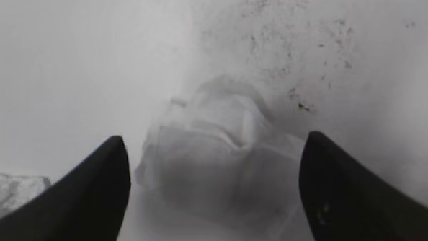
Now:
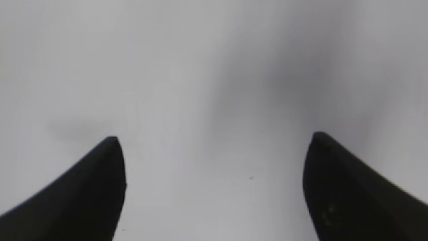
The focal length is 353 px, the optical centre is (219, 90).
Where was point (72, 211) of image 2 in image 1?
on the gripper
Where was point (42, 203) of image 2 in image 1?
on the gripper
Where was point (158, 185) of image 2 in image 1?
out of view
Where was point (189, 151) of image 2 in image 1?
out of view
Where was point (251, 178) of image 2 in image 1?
out of view
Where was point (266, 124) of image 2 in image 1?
out of view
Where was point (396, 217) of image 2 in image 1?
on the gripper
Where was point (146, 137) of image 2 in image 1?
out of view
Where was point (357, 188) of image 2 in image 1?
on the gripper
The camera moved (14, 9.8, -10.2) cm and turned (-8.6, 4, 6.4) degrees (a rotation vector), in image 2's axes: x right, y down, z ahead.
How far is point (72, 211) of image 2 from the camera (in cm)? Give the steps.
Match in image 1: it moves with the camera, so can't triangulate
Depth by eye ≈ 8.0 cm
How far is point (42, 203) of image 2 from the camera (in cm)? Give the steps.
Match in image 1: it moves with the camera, so can't triangulate
Depth by eye ≈ 7.9 cm
